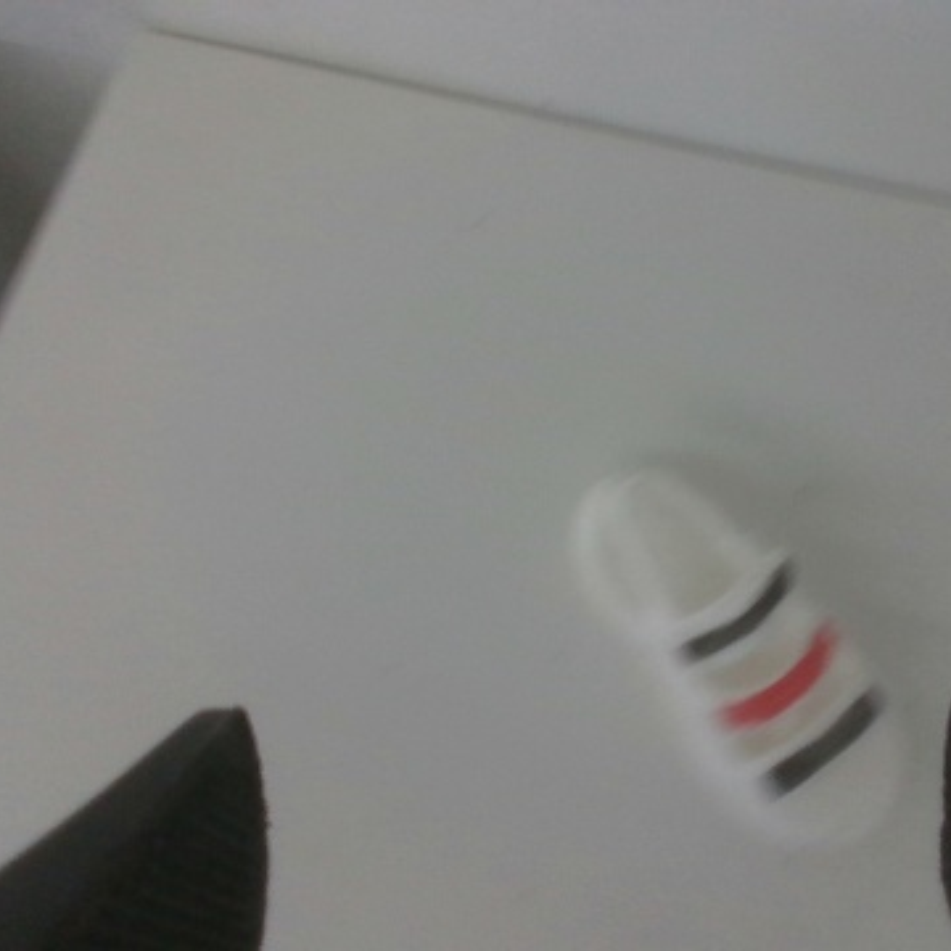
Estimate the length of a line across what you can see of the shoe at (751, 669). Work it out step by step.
Physical size ≈ 13.2 cm
Opposite edges: (615, 480), (868, 831)
Size in pixels = √((868 − 615)² + (831 − 480)²) = 433 px
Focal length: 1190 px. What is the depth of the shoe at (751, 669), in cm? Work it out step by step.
Distance = focal length × physical size / size in pixels = 1190 × 13.2 / 433 = 36.3 cm
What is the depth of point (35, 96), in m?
0.52
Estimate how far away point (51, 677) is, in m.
0.38
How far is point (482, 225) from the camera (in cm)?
43.2
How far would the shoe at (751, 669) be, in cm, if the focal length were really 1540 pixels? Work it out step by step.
Distance = focal length × physical size / size in pixels = 1540 × 13.2 / 433 = 46.9 cm
